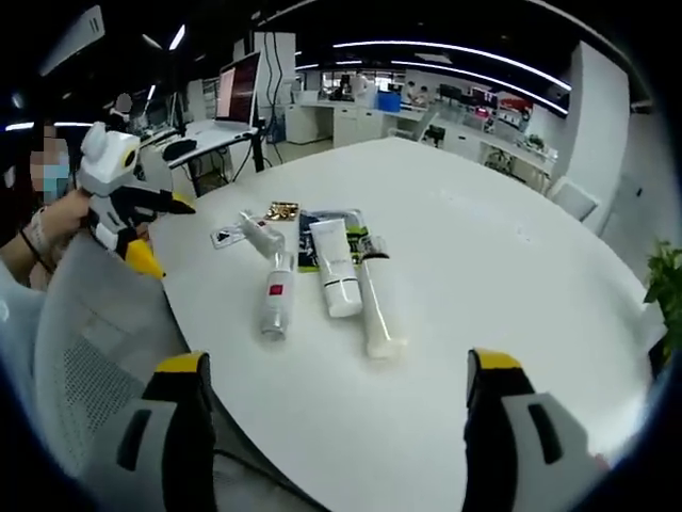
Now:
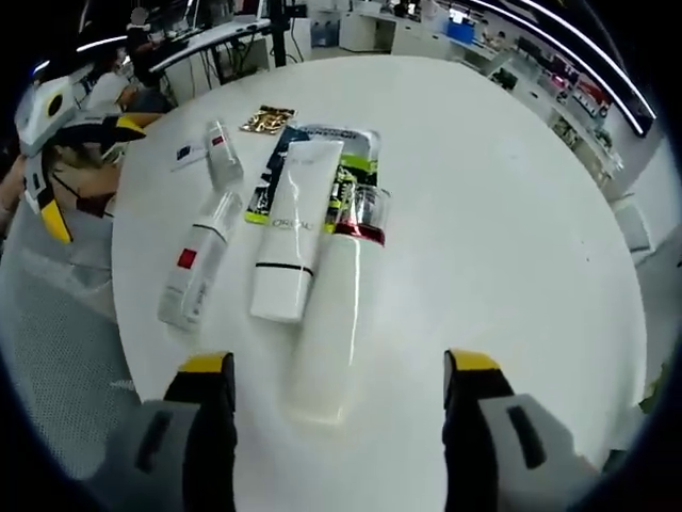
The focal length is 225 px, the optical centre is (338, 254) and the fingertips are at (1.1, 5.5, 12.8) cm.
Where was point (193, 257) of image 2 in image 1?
[281, 288]
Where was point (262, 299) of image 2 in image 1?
[338, 299]
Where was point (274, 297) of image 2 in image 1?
[346, 296]
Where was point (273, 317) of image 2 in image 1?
[347, 307]
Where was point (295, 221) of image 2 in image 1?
[340, 260]
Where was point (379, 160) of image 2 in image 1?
[366, 226]
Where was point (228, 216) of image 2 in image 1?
[290, 266]
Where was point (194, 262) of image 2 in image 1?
[283, 291]
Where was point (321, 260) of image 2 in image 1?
[362, 274]
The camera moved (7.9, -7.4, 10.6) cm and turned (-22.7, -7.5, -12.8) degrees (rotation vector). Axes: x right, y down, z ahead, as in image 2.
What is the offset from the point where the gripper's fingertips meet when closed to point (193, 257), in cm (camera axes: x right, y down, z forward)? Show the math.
In image 1: (281, 288)
Lens distortion: too large to triangulate
Depth by eye ≈ 14.2 cm
Right of the camera ≈ -10.8 cm
Down from the camera ≈ 0.2 cm
From the fingertips = (right, down, depth) - fingertips = (-10.8, 0.2, 14.2) - (1.1, 5.5, 12.8) = (-11.9, -5.3, 1.4) cm
Between the fingers? no
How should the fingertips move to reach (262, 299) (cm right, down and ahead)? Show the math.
In image 1: (338, 299)
Lens distortion: small
Corrected for the turn = (338, 299) rotated by (22.7, 7.5, 12.8) degrees = (368, 212)
Disparity in x = 368 - 262 = 106 px
Pixels from centre = 368 - 338 = 30 px
Depth = (focal length × move right - pixels from centre × move ahead) / disparity = (225 × 7.9 - 30 × 10.6) / 106 = (1777.5 - 318) / 106 = 1459.5 / 106 = 13.8 cm
Right of the camera ≈ -5.0 cm
Down from the camera ≈ 2.9 cm
From the fingertips = (right, down, depth) - fingertips = (-5.0, 2.9, 13.8) - (1.1, 5.5, 12.8) = (-6.1, -2.6, 1.0) cm
Between the fingers? no
